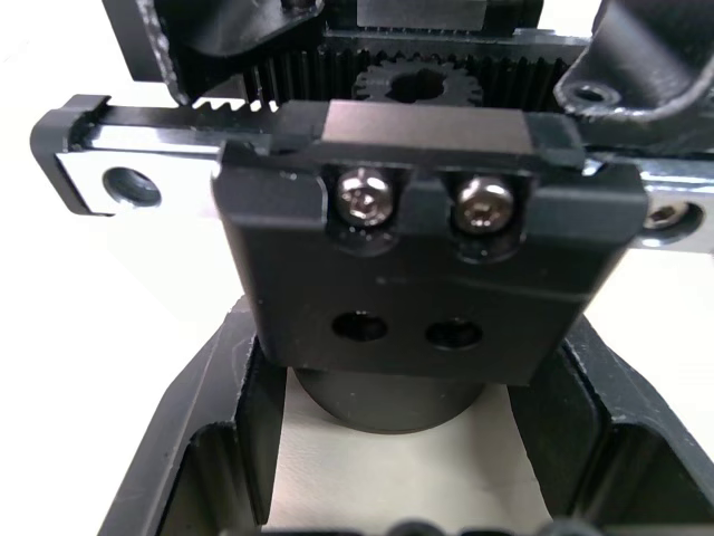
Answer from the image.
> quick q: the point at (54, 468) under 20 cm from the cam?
Yes.
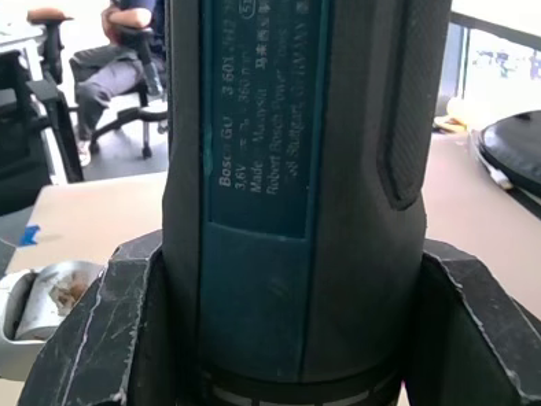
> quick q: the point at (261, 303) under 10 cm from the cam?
Yes.
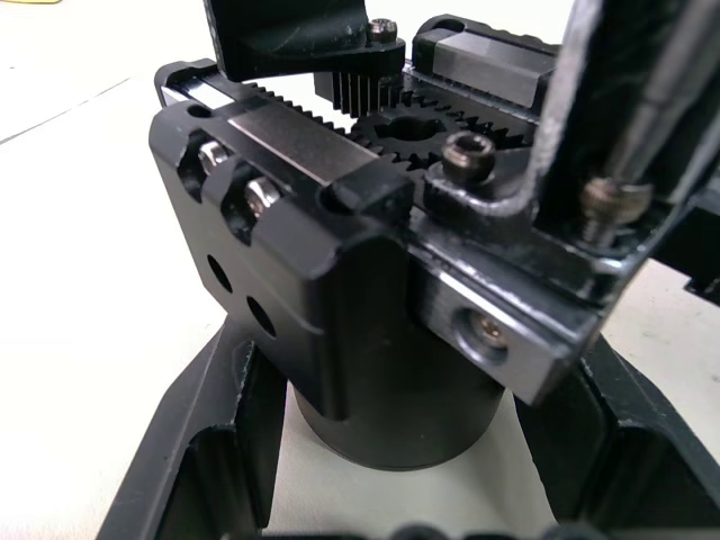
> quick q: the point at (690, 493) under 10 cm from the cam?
Yes.
